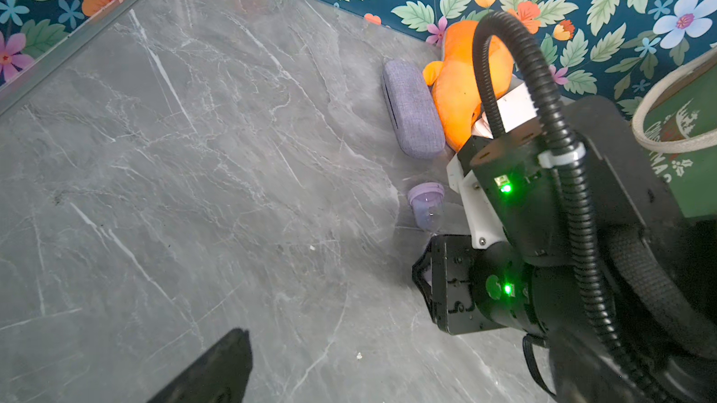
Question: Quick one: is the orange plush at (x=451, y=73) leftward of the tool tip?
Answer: no

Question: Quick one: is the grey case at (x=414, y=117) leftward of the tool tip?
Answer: no

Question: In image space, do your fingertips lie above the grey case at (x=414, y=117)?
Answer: no

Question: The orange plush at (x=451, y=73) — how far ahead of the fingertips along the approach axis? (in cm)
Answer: 38.1

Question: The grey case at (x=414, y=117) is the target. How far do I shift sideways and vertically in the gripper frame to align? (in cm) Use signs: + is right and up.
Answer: [1.3, -3.3]

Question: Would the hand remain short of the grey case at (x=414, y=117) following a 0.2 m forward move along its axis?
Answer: yes

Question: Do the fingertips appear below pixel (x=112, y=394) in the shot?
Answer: no

